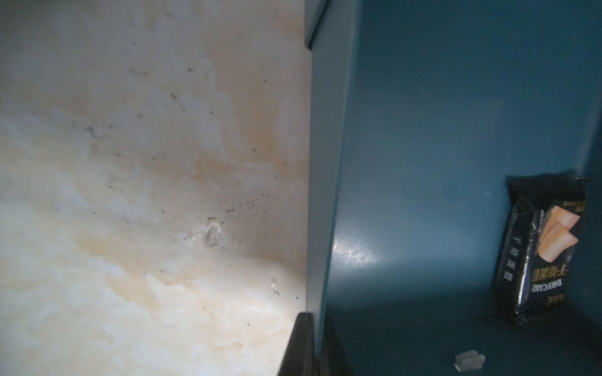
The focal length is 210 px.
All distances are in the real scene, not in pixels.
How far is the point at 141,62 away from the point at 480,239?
19.5 centimetres

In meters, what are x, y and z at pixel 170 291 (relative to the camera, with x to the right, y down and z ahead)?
(-0.069, 0.051, 0.111)

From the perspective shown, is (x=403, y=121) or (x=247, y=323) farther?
(x=247, y=323)

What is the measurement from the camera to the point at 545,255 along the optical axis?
0.380 feet

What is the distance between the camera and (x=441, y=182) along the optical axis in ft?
0.374

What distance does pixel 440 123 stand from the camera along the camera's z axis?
0.351ft

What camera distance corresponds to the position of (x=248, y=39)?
94 mm

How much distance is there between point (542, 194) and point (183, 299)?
0.686 ft

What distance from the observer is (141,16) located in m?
0.086

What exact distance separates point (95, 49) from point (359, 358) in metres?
0.177

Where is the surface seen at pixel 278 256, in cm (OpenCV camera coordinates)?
(-1.3, 3.7, 11.9)

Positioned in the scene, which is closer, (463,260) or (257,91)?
(257,91)

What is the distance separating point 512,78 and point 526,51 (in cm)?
1.2

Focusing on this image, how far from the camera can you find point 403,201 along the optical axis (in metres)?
0.113

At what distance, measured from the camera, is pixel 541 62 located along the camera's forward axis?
105 mm

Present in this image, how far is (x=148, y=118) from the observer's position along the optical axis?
93 millimetres

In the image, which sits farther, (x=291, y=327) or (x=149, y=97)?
(x=291, y=327)

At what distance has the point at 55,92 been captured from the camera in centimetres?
8.6

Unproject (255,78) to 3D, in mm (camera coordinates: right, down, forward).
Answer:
(-20, -46, 98)

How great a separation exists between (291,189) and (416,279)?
9.2cm

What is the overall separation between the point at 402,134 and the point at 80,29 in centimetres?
13.8
